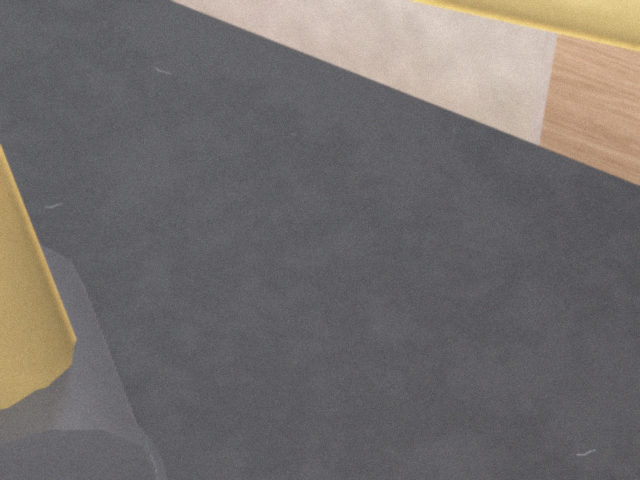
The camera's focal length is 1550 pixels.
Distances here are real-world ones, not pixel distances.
**Length of the straight line joining the spot at (x=546, y=370) and the spot at (x=10, y=319)? Round it. Answer in a sentence.**
The vector from the spot at (x=546, y=370) to the spot at (x=10, y=319) has a length of 33 centimeters.

**please estimate depth for the spot at (x=466, y=477)
Round it. Answer in a sentence.**
The distance from the camera to the spot at (x=466, y=477) is 75 centimeters.

**Find the distance between the spot at (x=519, y=338) and the camera. Round it. Answer in a sentence.**
The distance from the camera to the spot at (x=519, y=338) comes out to 81 centimeters.

**distance the spot at (x=43, y=366) and the spot at (x=466, y=477)
Round it. Answer in a sentence.**
The vector from the spot at (x=43, y=366) to the spot at (x=466, y=477) has a length of 24 centimeters.

**From this vantage point, how far off is the spot at (x=10, y=319)? Round it. Tell me briefly.**
The spot at (x=10, y=319) sits 56 centimeters from the camera.

